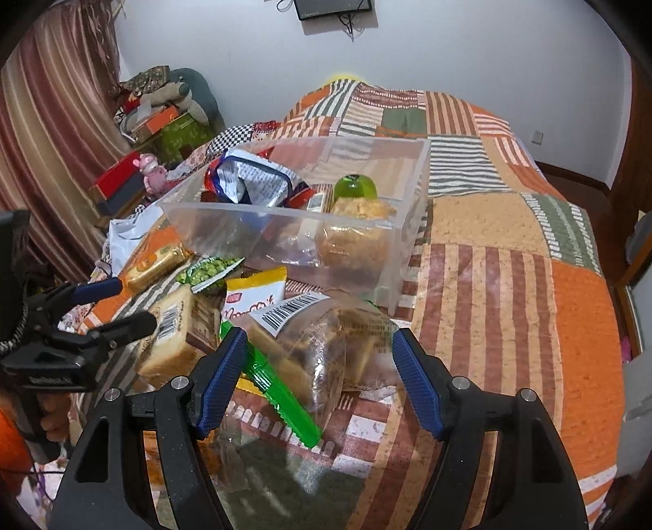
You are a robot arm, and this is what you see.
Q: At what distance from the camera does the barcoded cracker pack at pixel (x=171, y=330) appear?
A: 14.0 cm from the camera.
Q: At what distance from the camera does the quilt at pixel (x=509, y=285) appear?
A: 15.3 cm from the camera.
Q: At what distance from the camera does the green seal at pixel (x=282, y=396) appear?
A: 9.6 cm from the camera.
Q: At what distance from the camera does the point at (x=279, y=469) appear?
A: 10.6 cm from the camera.
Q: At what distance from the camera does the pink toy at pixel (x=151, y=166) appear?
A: 84.8 cm from the camera.
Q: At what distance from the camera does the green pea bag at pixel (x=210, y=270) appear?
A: 19.8 cm from the camera.
